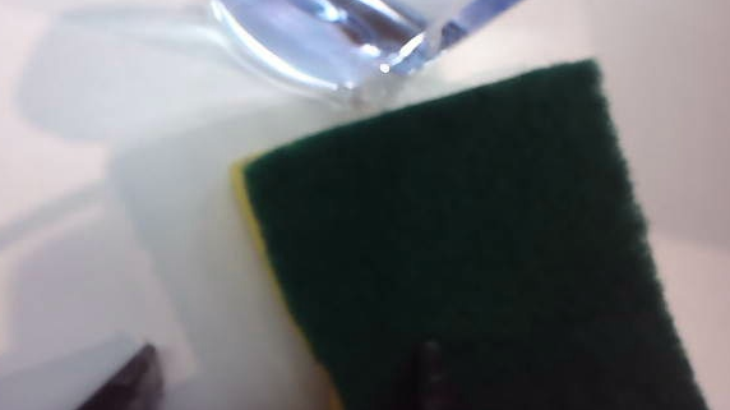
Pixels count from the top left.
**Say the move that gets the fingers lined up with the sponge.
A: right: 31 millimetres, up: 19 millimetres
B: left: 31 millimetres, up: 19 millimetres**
A

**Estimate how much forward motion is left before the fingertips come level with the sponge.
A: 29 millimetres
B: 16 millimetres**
B

